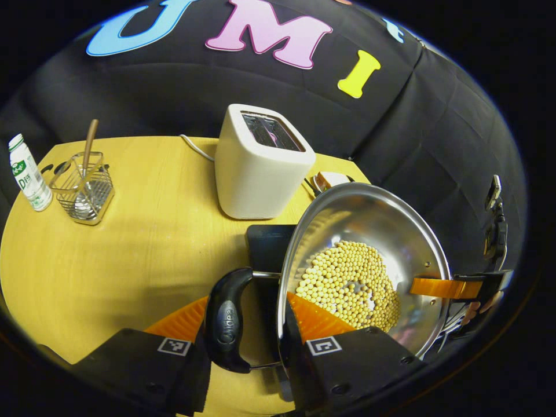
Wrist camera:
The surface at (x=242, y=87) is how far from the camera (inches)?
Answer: 17.9 inches
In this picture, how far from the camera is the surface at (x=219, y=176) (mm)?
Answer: 327 millimetres
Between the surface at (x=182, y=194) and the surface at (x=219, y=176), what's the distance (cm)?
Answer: 8.4 centimetres
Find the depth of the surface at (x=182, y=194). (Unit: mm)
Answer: 322 millimetres
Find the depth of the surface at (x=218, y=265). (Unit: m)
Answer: 0.262 metres
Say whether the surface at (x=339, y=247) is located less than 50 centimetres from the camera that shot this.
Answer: yes
